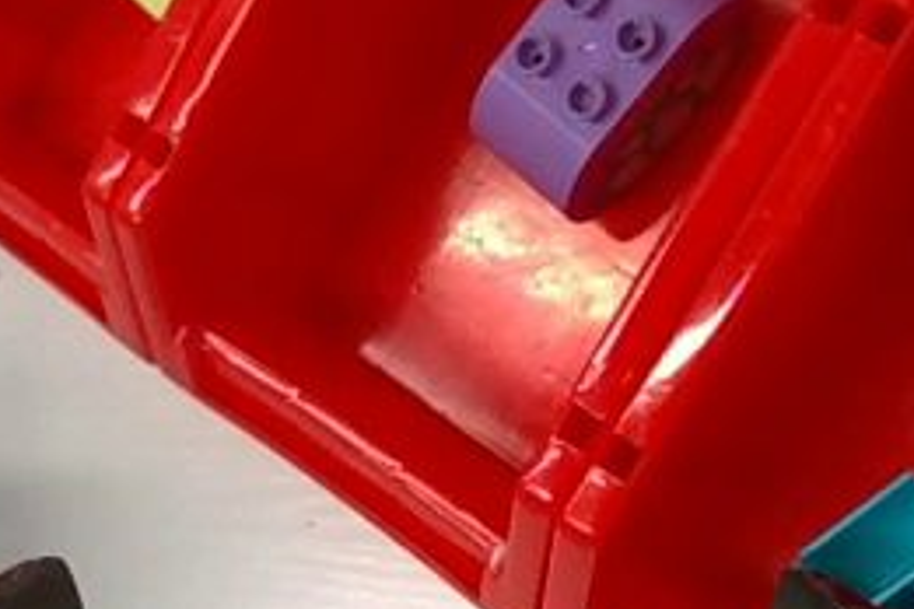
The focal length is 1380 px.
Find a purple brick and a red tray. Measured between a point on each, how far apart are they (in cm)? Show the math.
Purple brick: pixel (611, 68), depth ≈ 29.4 cm
Red tray: pixel (316, 418), depth ≈ 32.0 cm
Gap across the image ≈ 9.9 cm
Depth gap = 32.0 − 29.4 = 2.6 cm
Distance = √(gap across the image² + depth gap²) = √(9.9² + 2.6²) = 10.2 cm
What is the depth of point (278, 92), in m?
0.306
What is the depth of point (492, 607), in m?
0.310
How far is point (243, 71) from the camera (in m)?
0.294
